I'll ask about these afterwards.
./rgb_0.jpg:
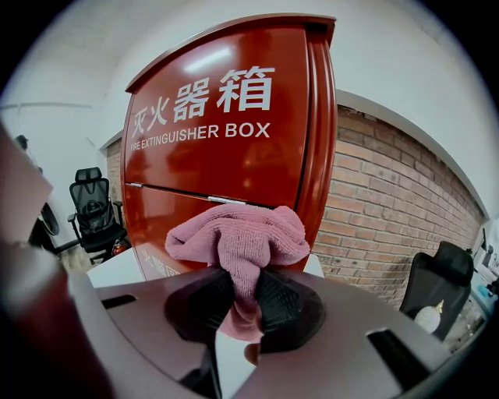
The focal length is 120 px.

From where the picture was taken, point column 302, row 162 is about 3.0 inches away.
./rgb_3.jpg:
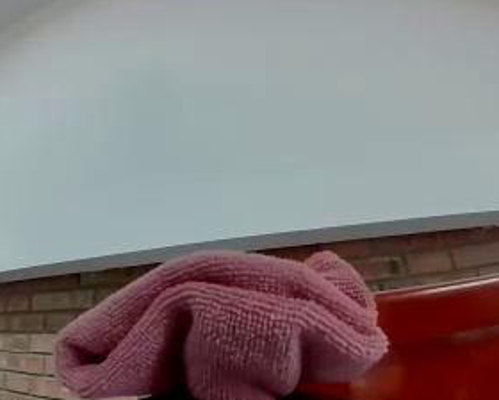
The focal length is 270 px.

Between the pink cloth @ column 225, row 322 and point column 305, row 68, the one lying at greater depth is point column 305, row 68.
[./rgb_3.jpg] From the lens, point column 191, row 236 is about 18.4 inches away.
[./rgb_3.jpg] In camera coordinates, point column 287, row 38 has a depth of 27.5 inches.
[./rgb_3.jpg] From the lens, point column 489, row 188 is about 17.6 inches away.
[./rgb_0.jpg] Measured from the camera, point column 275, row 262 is 3.4 inches away.
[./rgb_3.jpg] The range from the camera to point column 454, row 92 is 22.5 inches.
